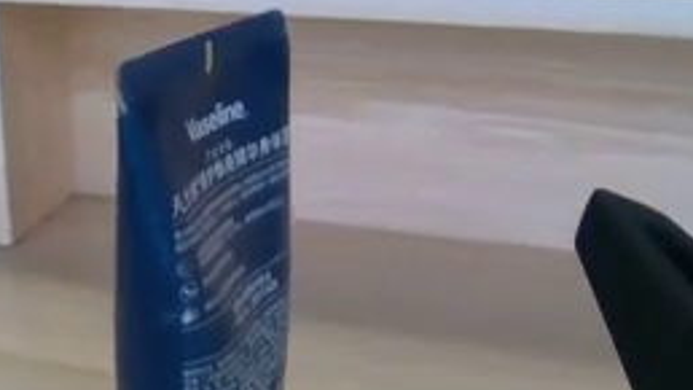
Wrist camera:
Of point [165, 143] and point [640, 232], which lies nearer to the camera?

point [640, 232]

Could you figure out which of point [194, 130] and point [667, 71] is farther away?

point [667, 71]

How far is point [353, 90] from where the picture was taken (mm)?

577 mm

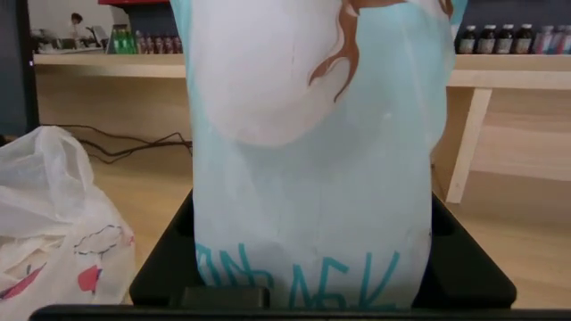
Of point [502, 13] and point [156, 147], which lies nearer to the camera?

point [156, 147]

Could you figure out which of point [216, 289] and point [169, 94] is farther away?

point [169, 94]

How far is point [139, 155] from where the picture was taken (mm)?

574 mm

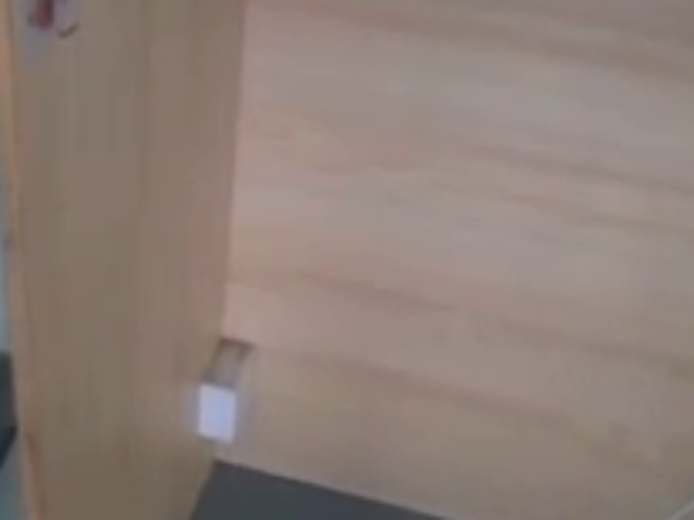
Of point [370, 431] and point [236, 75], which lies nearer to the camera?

point [236, 75]

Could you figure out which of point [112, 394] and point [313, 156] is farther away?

point [313, 156]

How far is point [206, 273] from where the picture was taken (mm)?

1065 mm

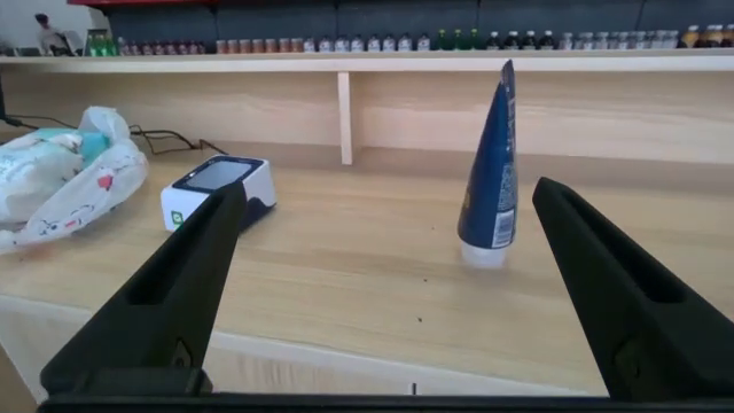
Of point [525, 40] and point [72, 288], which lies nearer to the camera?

point [72, 288]

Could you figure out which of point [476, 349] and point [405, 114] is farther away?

point [405, 114]

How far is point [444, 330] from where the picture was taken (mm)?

319 mm

